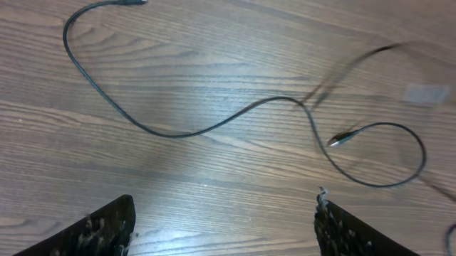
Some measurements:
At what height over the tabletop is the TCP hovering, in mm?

272

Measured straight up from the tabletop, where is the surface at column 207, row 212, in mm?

0

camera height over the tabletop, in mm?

362

